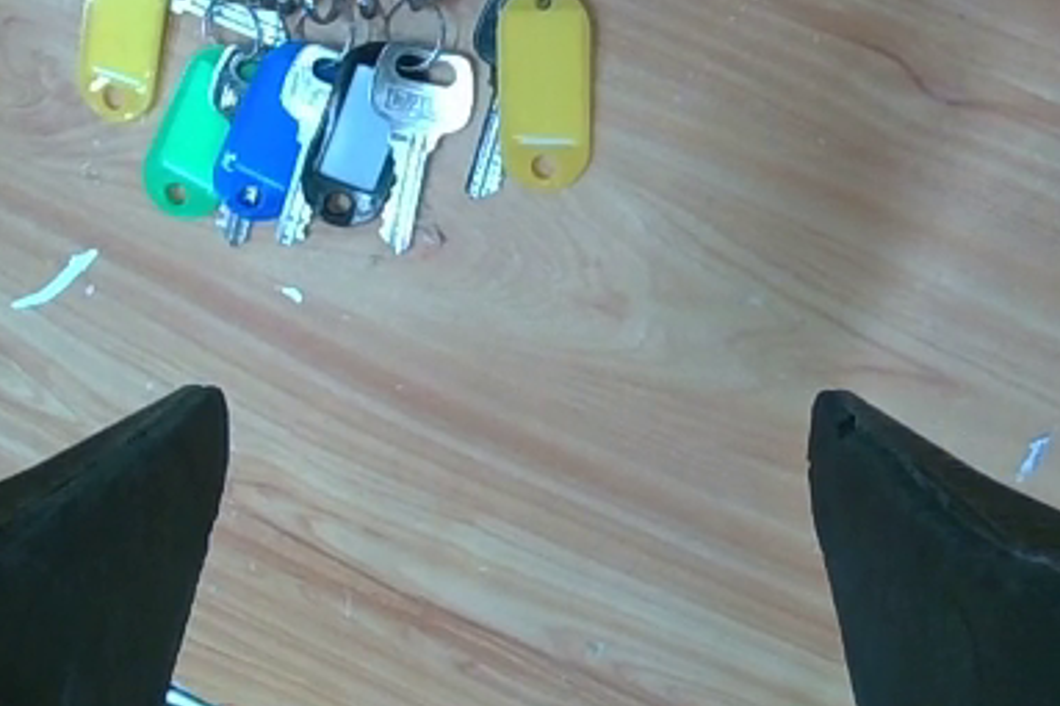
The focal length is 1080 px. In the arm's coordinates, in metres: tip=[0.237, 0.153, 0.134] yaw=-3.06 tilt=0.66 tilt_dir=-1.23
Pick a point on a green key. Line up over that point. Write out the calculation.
Green key: pixel (184, 150)
Going straight down, the gripper lands at: (628, 241)
Offset right in the picture ≈ -0.116 m
Offset up in the picture ≈ 0.020 m
Picture right, in the arm's axes = (cos(yaw), sin(yaw)) = (cos(-3.06), sin(-3.06)) = (-0.997, -0.082)
Picture up, in the arm's axes = (-sin(yaw), cos(yaw)) = (0.082, -0.997)
Move = offset right × picture right + offset up × picture up = -0.116 × (-0.997, -0.082) + 0.020 × (0.082, -0.997) = (0.117, -0.010) m
Goal = tip + move = (0.237, 0.153) + (0.117, -0.010) = (0.354, 0.143) m
Length of the move = √(0.117² + (-0.010)²) = 0.117 m
Already lined up (within 0.02 m)? 0.117 ≥ 0.02, so no
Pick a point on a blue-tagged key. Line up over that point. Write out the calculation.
Blue-tagged key: pixel (264, 145)
Going straight down, the gripper lands at: (628, 241)
Offset right in the picture ≈ -0.093 m
Offset up in the picture ≈ 0.022 m
Picture right, in the arm's axes = (cos(yaw), sin(yaw)) = (cos(-3.06), sin(-3.06)) = (-0.997, -0.082)
Picture up, in the arm's axes = (-sin(yaw), cos(yaw)) = (0.082, -0.997)
Move = offset right × picture right + offset up × picture up = -0.093 × (-0.997, -0.082) + 0.022 × (0.082, -0.997) = (0.095, -0.014) m
Goal = tip + move = (0.237, 0.153) + (0.095, -0.014) = (0.332, 0.139) m
Length of the move = √(0.095² + (-0.014)²) = 0.096 m
Already lined up (within 0.02 m)? 0.096 ≥ 0.02, so no
